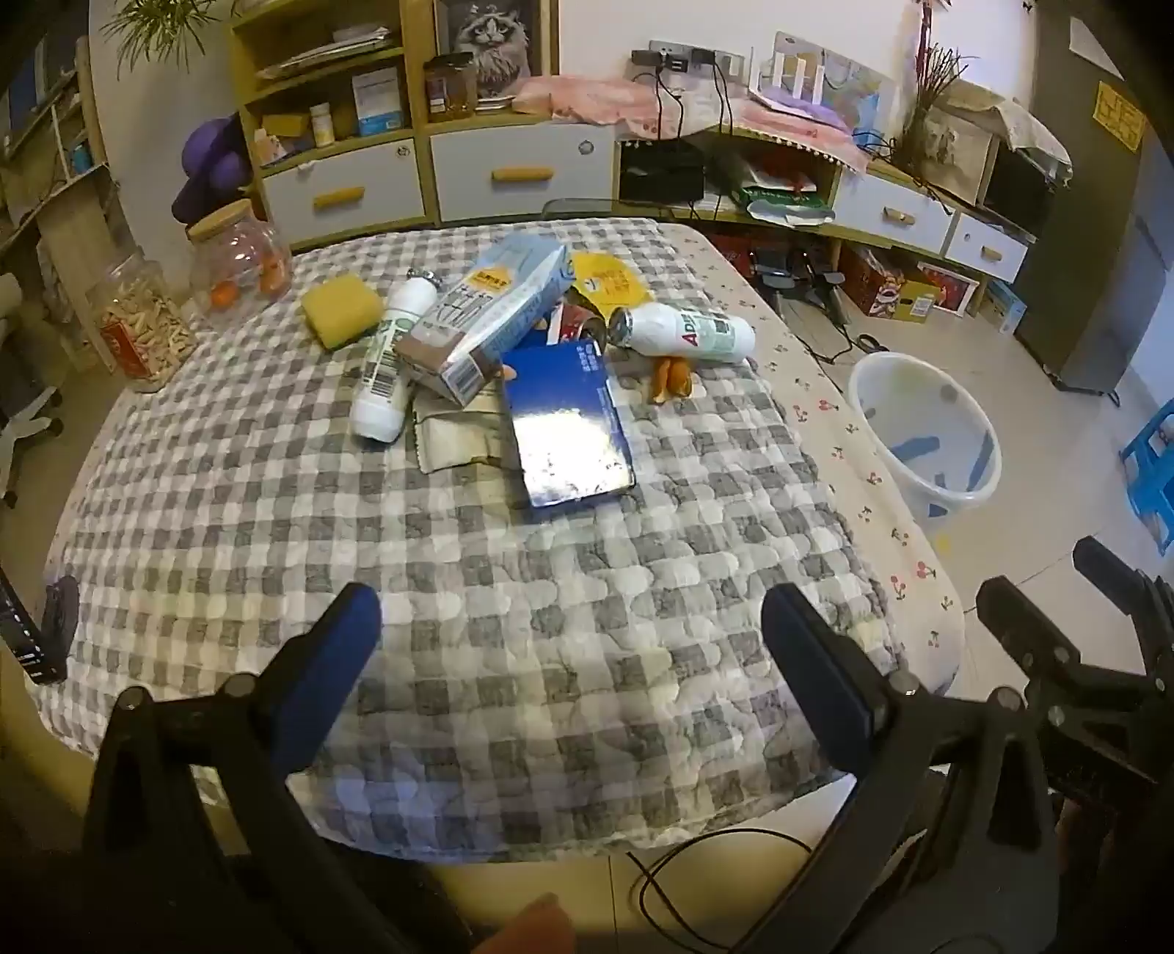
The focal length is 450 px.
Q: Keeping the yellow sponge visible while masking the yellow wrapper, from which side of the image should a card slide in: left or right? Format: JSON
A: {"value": "right"}
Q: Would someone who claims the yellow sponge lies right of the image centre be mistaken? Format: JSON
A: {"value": "yes"}
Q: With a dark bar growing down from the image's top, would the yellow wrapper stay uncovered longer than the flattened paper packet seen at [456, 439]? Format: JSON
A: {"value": "no"}
